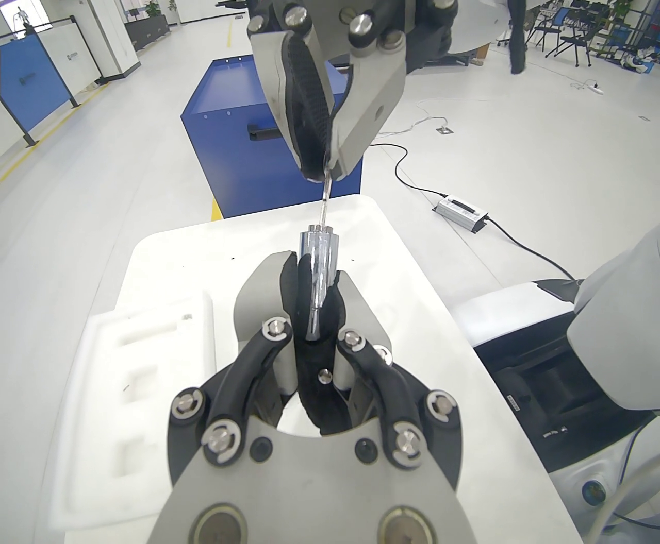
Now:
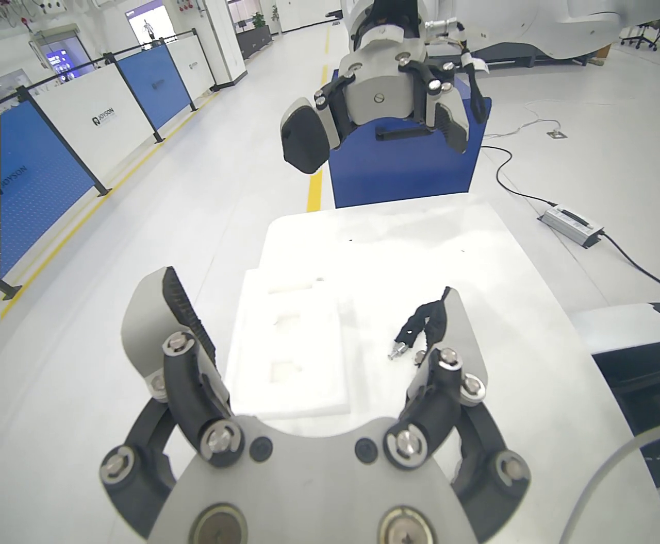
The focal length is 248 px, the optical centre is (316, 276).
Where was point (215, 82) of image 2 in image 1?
[102, 74]
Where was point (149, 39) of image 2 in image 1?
[22, 27]
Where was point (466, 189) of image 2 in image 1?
[357, 191]
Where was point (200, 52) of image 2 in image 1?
[81, 42]
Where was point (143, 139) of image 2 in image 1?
[11, 144]
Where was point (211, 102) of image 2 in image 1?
[97, 96]
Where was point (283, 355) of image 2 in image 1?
[133, 430]
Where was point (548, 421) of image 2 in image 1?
hidden
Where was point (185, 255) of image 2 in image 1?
[64, 283]
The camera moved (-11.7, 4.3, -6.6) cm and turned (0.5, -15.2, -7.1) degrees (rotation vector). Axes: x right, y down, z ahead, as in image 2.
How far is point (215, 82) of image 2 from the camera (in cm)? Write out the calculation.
In image 1: (102, 74)
Lens distortion: too large to triangulate
Depth by eye ≈ 524.2 cm
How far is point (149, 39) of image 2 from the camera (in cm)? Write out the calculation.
In image 1: (22, 27)
Lens distortion: too large to triangulate
Depth by eye ≈ 409.9 cm
